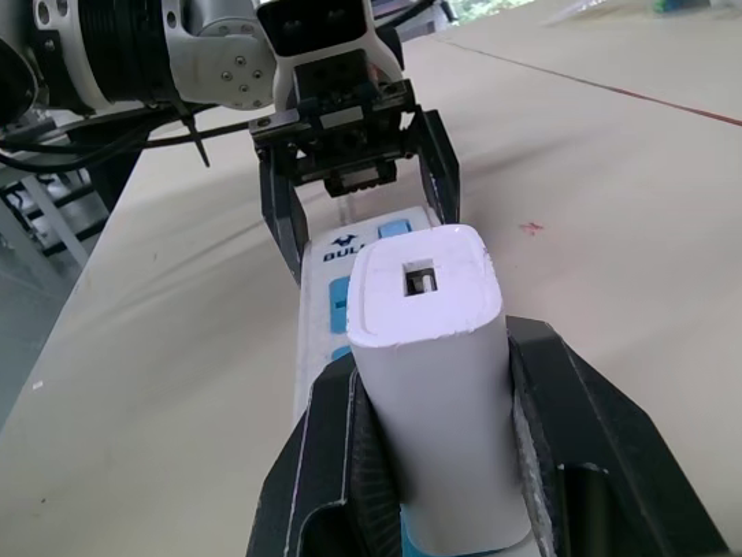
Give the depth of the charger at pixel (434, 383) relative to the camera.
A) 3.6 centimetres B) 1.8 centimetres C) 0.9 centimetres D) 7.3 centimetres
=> D
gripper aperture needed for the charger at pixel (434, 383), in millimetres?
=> 19 millimetres
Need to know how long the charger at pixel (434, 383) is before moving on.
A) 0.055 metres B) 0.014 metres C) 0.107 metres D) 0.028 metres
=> A
